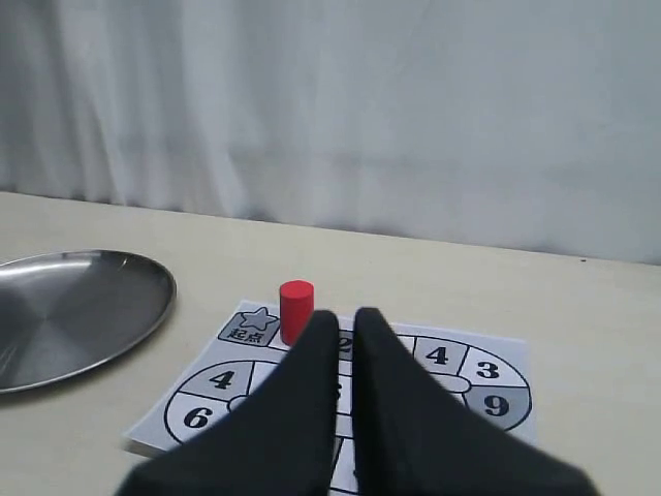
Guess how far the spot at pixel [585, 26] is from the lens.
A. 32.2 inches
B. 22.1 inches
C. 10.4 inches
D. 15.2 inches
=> B
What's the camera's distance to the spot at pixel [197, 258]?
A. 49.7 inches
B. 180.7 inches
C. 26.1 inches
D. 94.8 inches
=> C
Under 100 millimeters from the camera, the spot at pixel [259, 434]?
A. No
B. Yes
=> B
